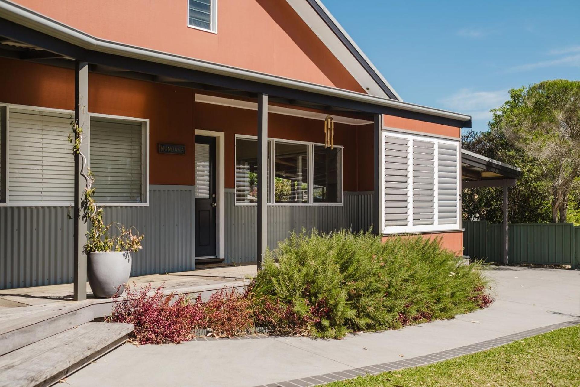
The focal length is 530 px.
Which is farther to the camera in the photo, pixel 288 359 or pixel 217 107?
pixel 217 107

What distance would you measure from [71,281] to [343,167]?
6.72m

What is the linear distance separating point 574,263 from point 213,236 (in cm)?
1086

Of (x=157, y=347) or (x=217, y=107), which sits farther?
(x=217, y=107)

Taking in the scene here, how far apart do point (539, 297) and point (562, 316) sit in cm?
184

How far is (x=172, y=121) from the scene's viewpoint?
28.8 feet

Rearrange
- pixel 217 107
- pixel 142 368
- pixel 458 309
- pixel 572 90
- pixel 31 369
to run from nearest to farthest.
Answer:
1. pixel 31 369
2. pixel 142 368
3. pixel 458 309
4. pixel 217 107
5. pixel 572 90

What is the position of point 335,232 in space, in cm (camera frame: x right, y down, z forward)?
(100, 85, 1172)

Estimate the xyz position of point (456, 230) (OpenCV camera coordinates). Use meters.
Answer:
(3.74, 0.83, 11.98)

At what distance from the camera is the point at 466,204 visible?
19.4 m

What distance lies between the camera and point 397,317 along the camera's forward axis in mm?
7293

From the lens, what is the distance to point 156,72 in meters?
6.92

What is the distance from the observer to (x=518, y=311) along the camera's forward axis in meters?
8.68

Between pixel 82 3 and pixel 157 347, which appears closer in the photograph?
pixel 157 347

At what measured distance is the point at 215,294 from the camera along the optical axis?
6953mm

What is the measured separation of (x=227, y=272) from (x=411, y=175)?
441cm

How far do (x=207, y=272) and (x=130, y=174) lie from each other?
199cm

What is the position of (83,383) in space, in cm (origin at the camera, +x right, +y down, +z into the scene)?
(-177, 163, 457)

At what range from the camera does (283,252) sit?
25.3 feet

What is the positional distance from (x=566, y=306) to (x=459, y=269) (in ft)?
6.70

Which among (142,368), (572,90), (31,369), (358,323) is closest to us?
(31,369)

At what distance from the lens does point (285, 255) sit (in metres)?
7.30

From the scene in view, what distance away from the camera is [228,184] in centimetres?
1021
